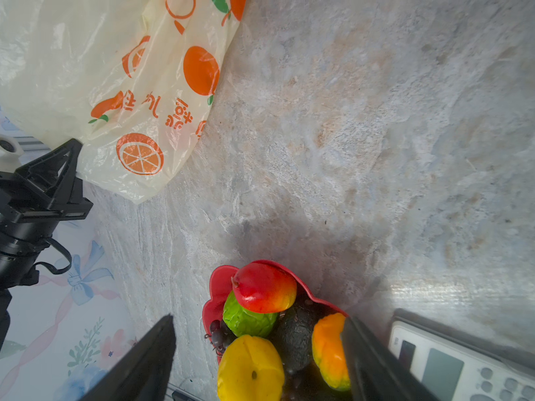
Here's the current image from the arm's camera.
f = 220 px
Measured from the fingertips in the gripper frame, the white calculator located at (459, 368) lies 6.8 inches right, 4.6 inches down and 1.9 inches forward.
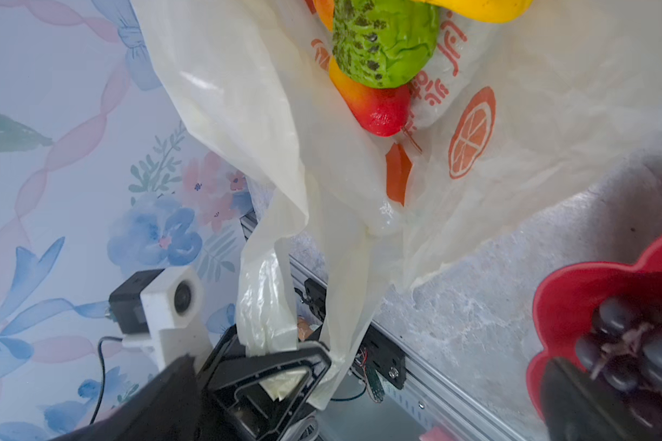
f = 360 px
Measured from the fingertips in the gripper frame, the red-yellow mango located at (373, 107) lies 0.2 inches right, 0.2 inches up and 7.9 inches forward.
